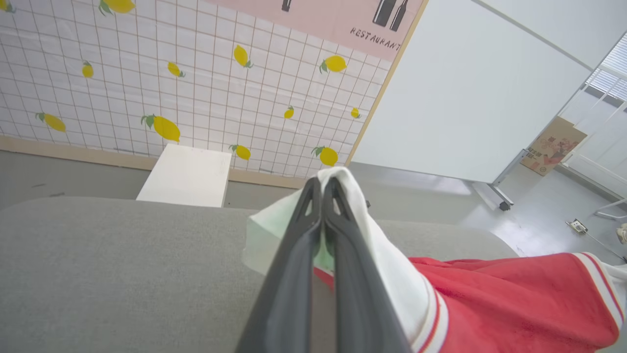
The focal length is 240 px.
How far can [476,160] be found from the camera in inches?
56.95

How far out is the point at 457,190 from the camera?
1548 mm

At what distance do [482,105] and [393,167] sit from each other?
540mm

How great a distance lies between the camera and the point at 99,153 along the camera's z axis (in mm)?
827

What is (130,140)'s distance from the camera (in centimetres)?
81.5

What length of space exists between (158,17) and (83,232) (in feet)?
1.845

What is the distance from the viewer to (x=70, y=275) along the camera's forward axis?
28.1 centimetres

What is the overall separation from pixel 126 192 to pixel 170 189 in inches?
9.35

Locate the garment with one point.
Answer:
(509,299)

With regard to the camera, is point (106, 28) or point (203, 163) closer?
point (106, 28)

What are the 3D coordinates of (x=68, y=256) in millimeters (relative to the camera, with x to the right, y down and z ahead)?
(-325, 119, 298)

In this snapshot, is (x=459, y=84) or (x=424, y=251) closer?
(x=424, y=251)

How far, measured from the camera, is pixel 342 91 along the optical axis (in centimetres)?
82.4

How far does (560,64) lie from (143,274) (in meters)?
1.775

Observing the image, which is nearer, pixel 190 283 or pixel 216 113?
pixel 190 283

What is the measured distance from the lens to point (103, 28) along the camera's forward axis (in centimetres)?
59.7

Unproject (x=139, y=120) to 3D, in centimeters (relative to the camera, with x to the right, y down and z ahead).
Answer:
(-57.2, -15.2, 77.4)

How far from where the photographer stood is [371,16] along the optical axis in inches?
27.32
